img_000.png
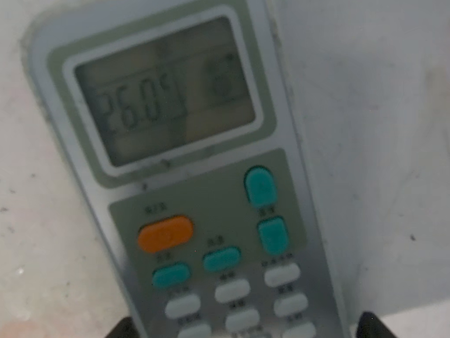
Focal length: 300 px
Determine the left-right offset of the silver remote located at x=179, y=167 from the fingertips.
Something like 1.4 centimetres left.
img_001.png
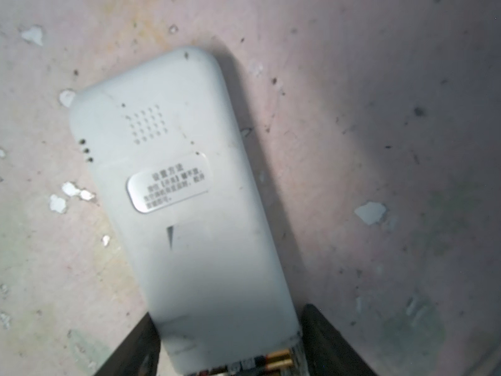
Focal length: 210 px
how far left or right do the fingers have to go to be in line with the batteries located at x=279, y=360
Roughly 2.0 centimetres right for the batteries located at x=279, y=360.
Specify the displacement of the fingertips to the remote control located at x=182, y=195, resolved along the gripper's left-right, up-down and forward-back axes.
About 1.4 centimetres left, 5.6 centimetres up and 0.1 centimetres forward.
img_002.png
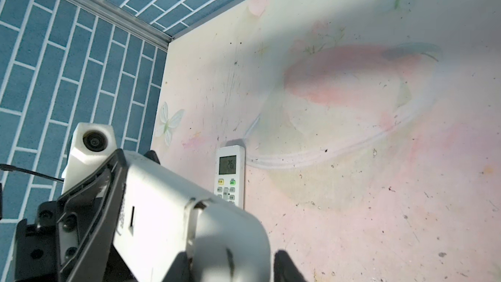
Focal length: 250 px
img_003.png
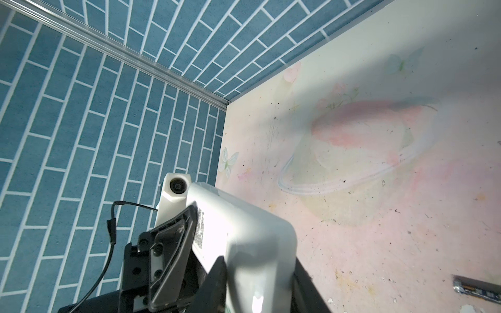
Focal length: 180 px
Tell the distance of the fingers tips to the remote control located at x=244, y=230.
Around 2.1 centimetres, I'd say.
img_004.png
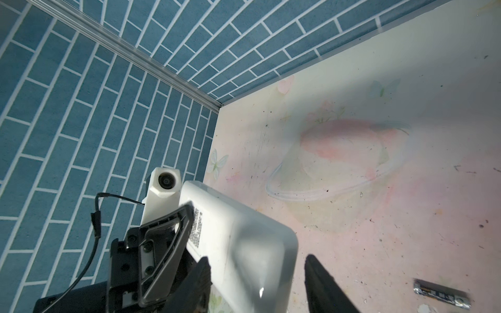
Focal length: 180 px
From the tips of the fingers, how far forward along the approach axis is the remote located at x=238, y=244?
About 0.8 centimetres.
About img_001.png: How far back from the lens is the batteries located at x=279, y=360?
8.0 centimetres from the camera.
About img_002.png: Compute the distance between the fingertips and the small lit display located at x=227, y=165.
Distance is 30.4 centimetres.
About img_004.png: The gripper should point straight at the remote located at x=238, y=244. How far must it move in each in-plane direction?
0.8 centimetres left and 0.5 centimetres up in the end effector's frame.
